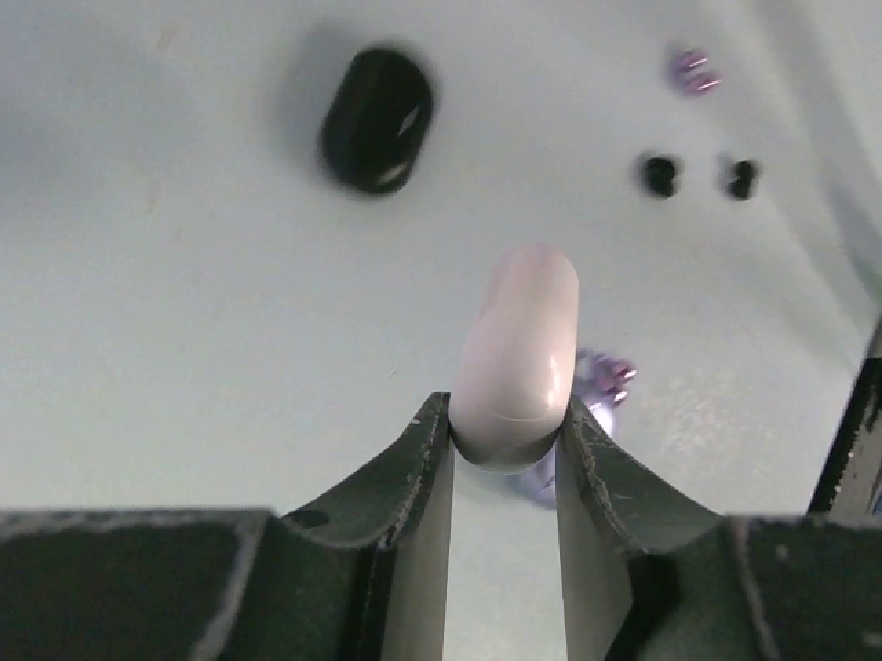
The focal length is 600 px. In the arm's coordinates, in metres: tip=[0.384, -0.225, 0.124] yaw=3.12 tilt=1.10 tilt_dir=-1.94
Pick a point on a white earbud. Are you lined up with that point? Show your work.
White earbud: pixel (514, 378)
Spot straight below the gripper: (359, 405)
Offset right in the picture ≈ -0.018 m (as if seen from straight overhead; perspective puts the point's pixel right of the landing spot)
Offset up in the picture ≈ 0.006 m
Picture right, in the arm's axes = (cos(yaw), sin(yaw)) = (cos(3.12), sin(3.12)) = (-1.000, 0.022)
Picture up, in the arm's axes = (-sin(yaw), cos(yaw)) = (-0.022, -1.000)
Move = offset right * picture right + offset up * picture up = -0.018 * (-1.000, 0.022) + 0.006 * (-0.022, -1.000) = (0.018, -0.006) m
Goal = tip + move = (0.384, -0.225) + (0.018, -0.006) = (0.402, -0.231) m
Length of the move = sqrt(0.018^2 + (-0.006)^2) = 0.019 m
Lined up (within 0.02 m)? 0.019 < 0.02, so yes
